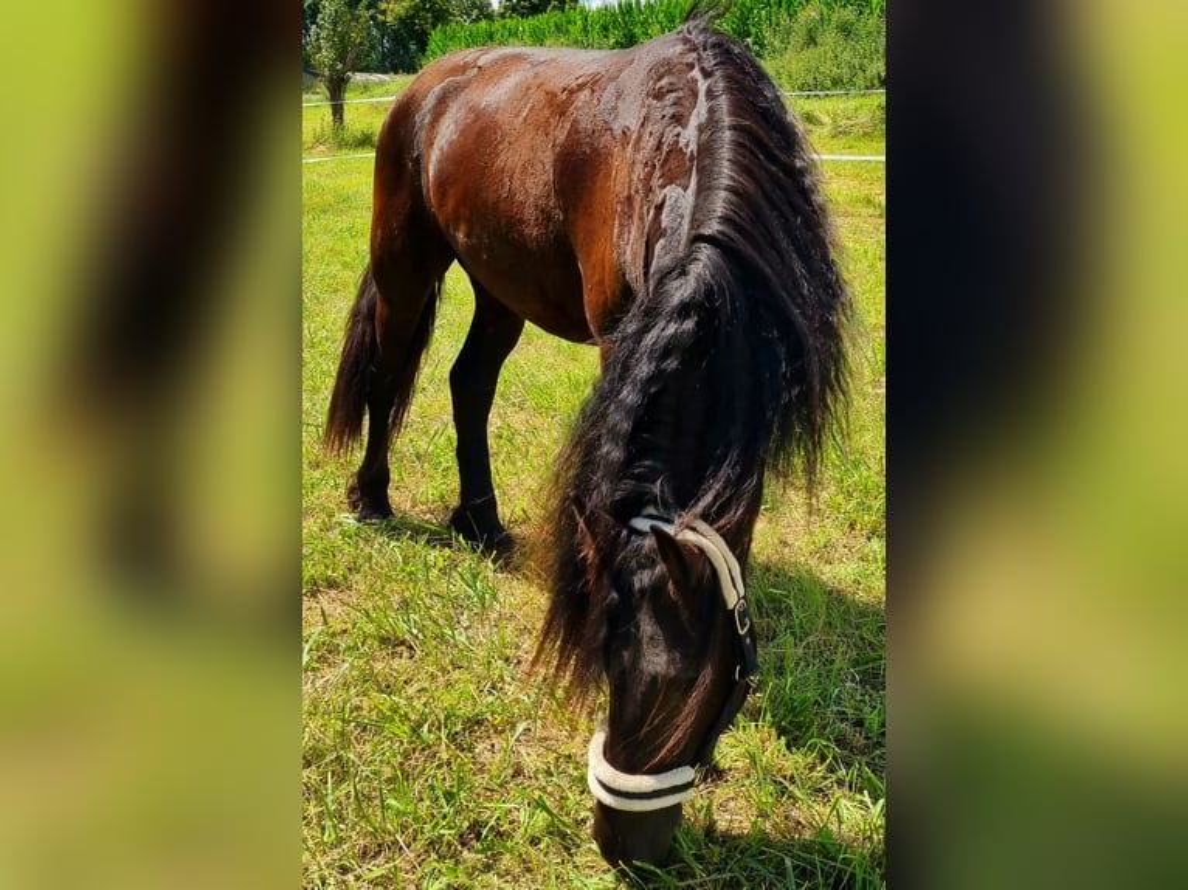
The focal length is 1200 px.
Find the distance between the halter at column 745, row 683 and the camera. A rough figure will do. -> Around 211 cm.
